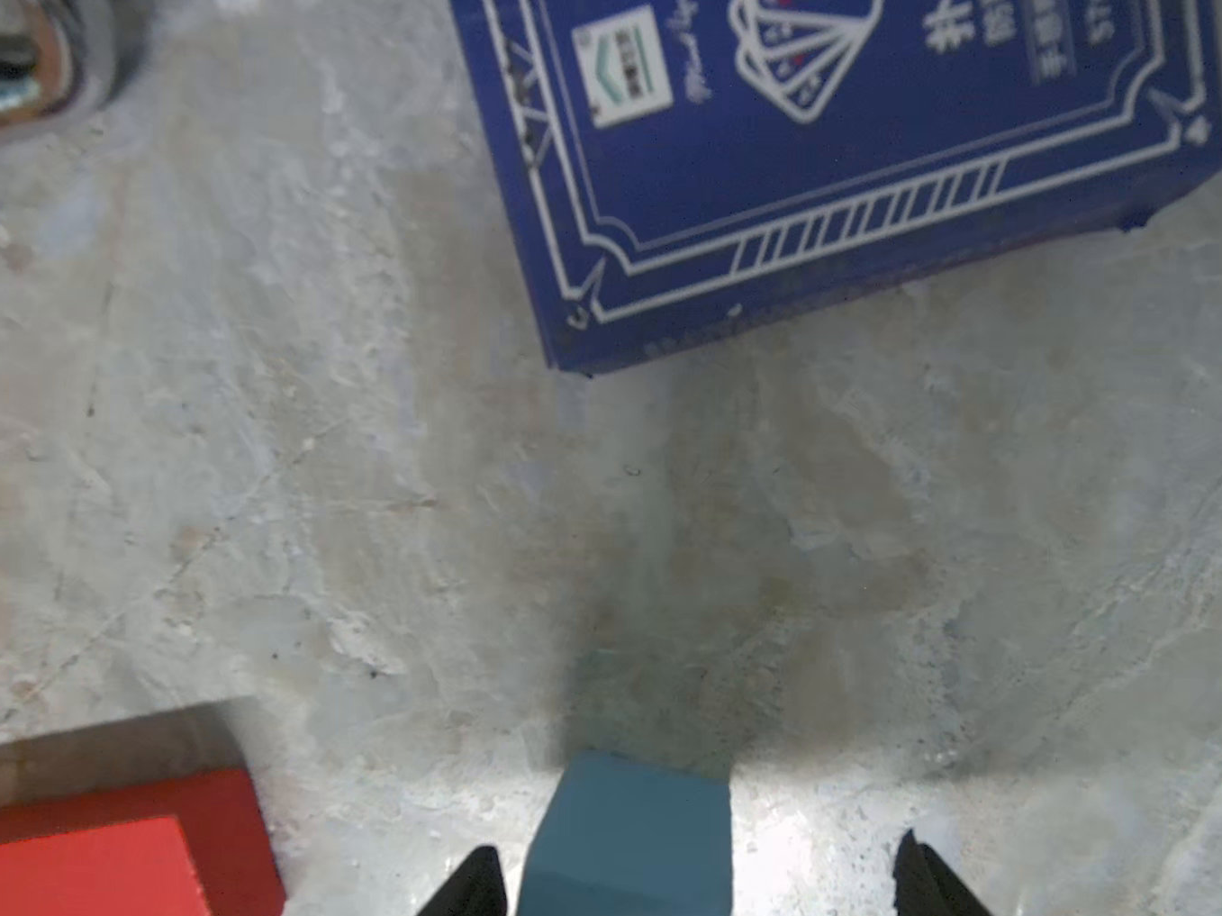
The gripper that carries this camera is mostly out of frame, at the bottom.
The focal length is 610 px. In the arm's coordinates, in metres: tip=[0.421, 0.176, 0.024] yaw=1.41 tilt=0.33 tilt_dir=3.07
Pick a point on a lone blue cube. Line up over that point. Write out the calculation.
Lone blue cube: at (621, 899)
Where the gripper would land: (690, 880)
Offset right in the picture ≈ -0.009 m
Offset up in the picture ≈ 0.007 m (as if seen from straight overhead; perspective puts the point's pixel below the landing spot)
Picture right, in the arm's axes = (cos(yaw), sin(yaw)) = (cos(1.41), sin(1.41)) = (0.160, 0.987)
Picture up, in the arm's axes = (-sin(yaw), cos(yaw)) = (-0.987, 0.160)
Move = offset right × picture right + offset up × picture up = -0.009 × (0.160, 0.987) + 0.007 × (-0.987, 0.160) = (-0.008, -0.008) m
Goal = tip + move = (0.421, 0.176) + (-0.008, -0.008) = (0.413, 0.168) m
Distance to move = √((-0.008)² + (-0.008)²) = 0.011 m
Lined up already (within 0.02 m)? 0.011 < 0.02, so yes
